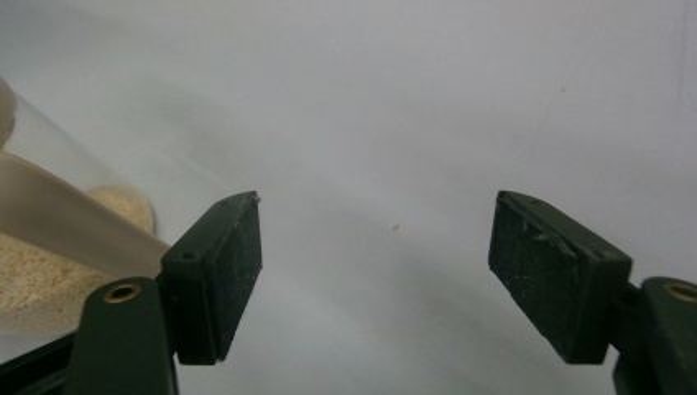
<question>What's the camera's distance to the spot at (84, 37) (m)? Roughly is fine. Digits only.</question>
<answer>0.28</answer>
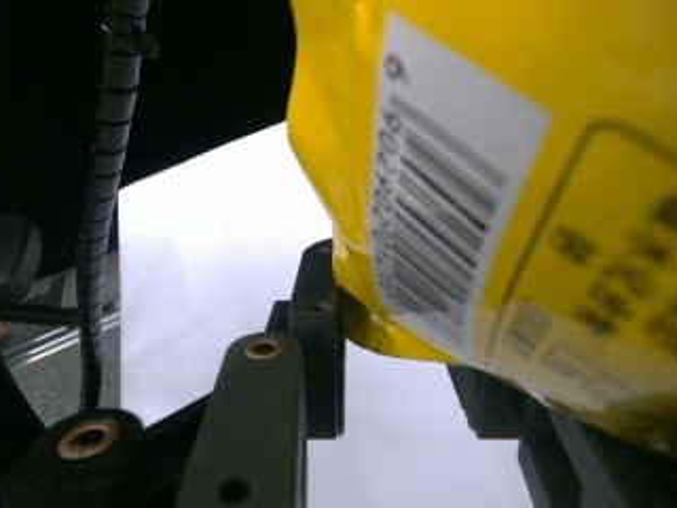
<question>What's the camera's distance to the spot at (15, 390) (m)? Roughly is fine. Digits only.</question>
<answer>0.34</answer>
